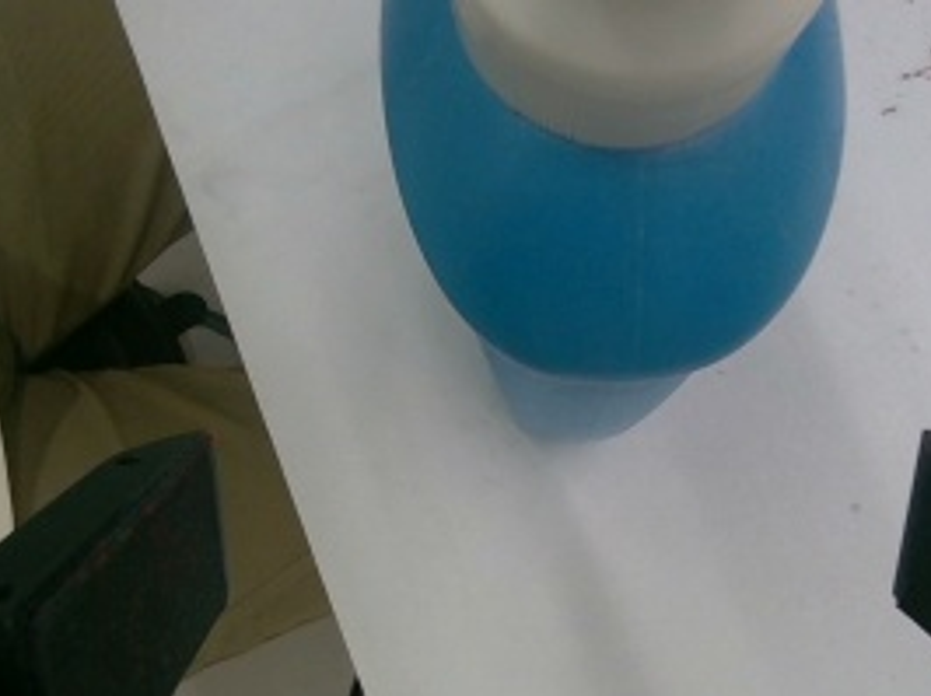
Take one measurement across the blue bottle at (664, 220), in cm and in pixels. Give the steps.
Actual span ~ 4.5 cm
Opposite edges: (411, 220), (824, 220)
Span in pixels = 824 - 411 = 413 px
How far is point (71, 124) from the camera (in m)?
0.387
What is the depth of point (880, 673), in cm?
23.2
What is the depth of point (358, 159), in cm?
25.5
